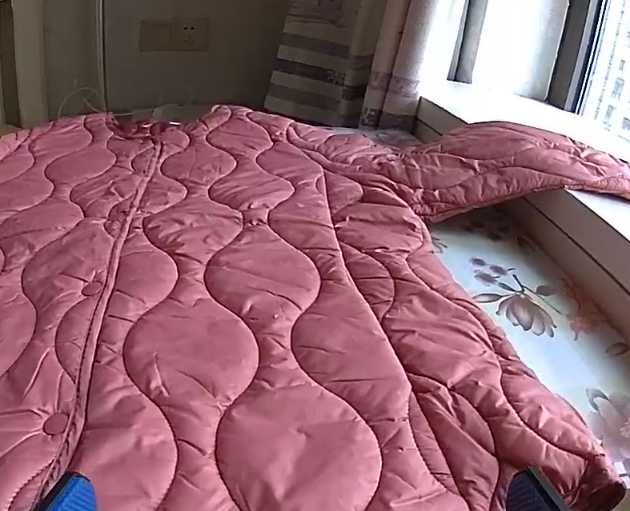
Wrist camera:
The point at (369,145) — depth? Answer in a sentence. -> I'd say 57.7 centimetres.
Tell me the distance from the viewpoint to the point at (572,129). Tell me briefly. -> About 75.3 centimetres.
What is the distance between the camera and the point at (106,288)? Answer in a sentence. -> I'd estimate 29.7 centimetres.
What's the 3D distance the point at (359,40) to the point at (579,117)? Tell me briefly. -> About 47.2 centimetres apart.
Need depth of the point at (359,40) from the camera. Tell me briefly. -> Around 83.4 centimetres.
